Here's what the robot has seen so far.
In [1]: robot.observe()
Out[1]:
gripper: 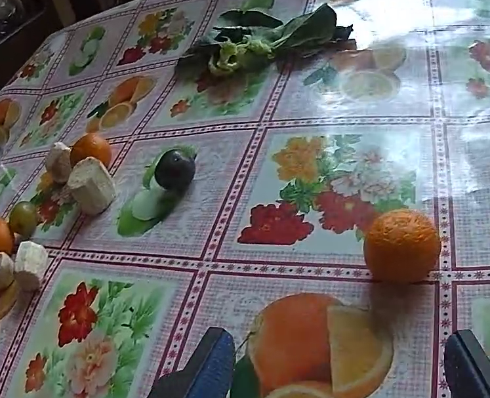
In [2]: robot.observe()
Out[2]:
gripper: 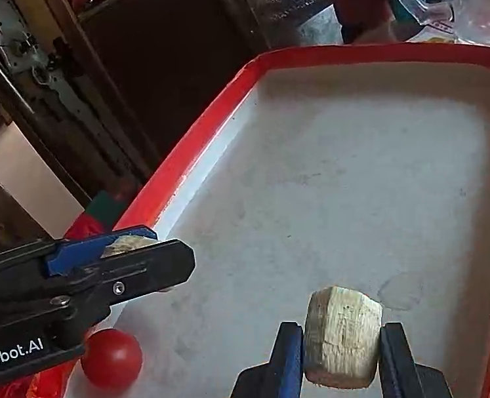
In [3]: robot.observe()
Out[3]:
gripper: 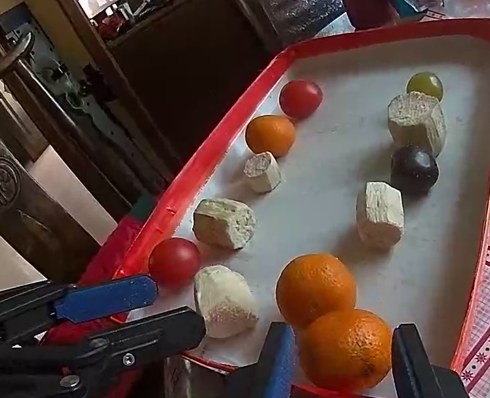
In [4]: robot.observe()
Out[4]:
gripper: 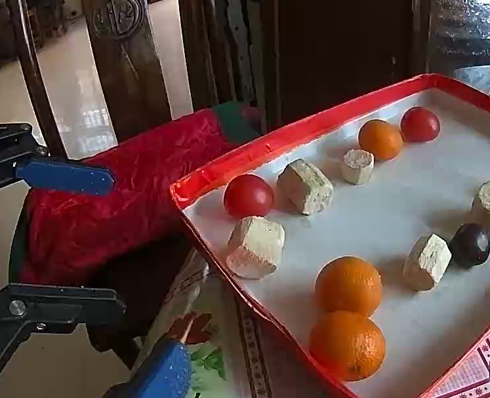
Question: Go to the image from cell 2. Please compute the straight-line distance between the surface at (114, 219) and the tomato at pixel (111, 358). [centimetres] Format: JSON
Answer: {"answer_cm": 51.3}

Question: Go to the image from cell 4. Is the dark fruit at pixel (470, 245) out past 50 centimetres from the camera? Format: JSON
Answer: {"answer": false}

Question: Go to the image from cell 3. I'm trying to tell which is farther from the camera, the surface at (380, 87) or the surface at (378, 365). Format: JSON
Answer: {"answer": "surface at (380, 87)"}

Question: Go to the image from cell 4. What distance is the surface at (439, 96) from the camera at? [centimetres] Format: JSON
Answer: {"answer_cm": 37.2}

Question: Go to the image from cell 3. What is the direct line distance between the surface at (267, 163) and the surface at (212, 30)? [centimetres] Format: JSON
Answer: {"answer_cm": 97.5}

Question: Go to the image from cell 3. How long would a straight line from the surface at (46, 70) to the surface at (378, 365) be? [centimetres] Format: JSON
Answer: {"answer_cm": 119.9}

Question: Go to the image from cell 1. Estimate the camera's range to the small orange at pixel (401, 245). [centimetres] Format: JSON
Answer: {"answer_cm": 15.7}

